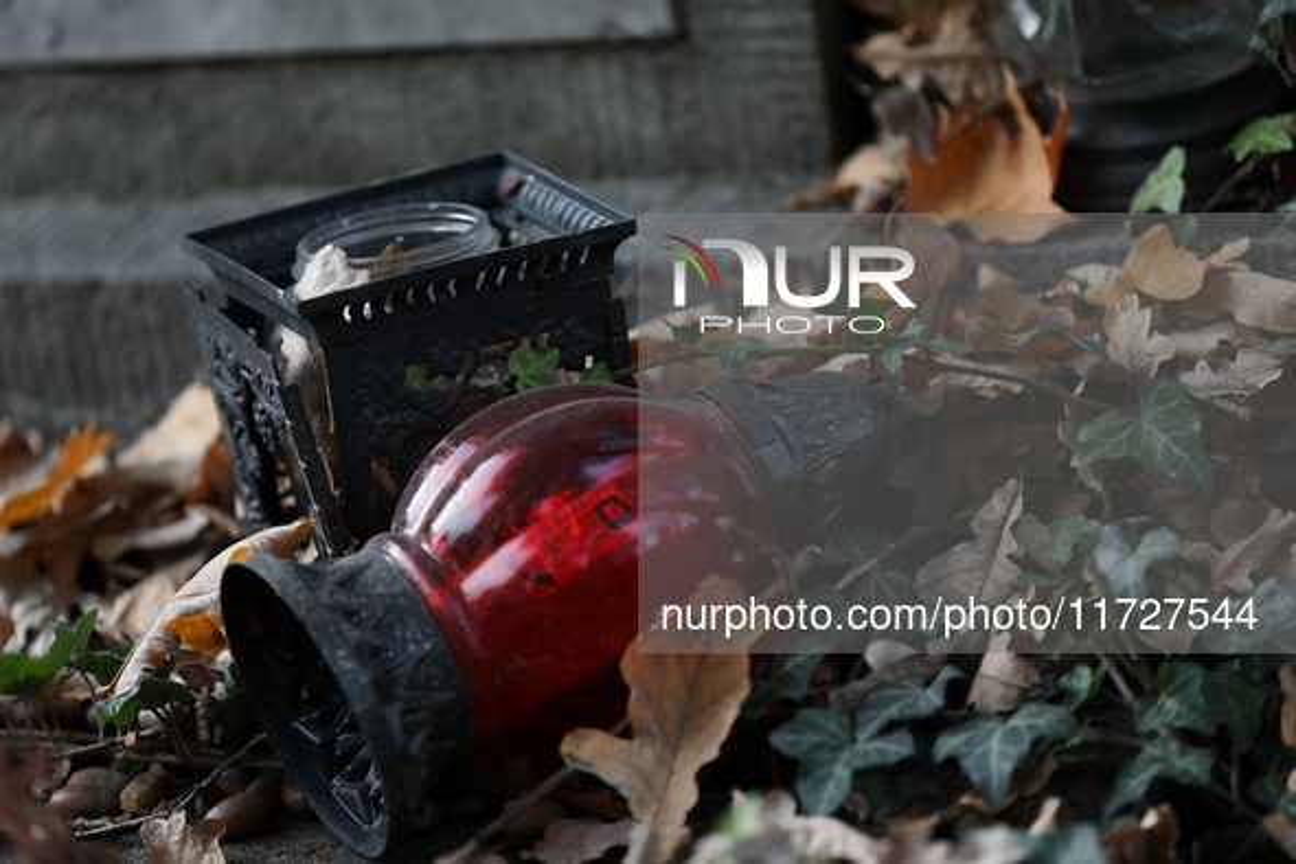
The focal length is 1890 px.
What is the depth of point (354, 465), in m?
0.602
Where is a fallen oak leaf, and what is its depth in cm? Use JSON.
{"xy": [200, 599], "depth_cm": 61.7}
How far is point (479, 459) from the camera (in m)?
0.551
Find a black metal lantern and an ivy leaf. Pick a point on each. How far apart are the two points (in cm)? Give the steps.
Black metal lantern: at (395, 336), depth ≈ 59.6 cm
Ivy leaf: at (1001, 744), depth ≈ 51.1 cm
Gap across the image ≈ 20.9 cm
Depth gap = 59.6 - 51.1 = 8.5 cm
Straight-line distance = sqrt(gap across the image^2 + depth gap^2) = sqrt(20.9^2 + 8.5^2) = 22.6 cm
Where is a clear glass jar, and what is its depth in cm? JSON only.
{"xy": [406, 229], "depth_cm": 64.7}
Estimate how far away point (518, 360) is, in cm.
61.3
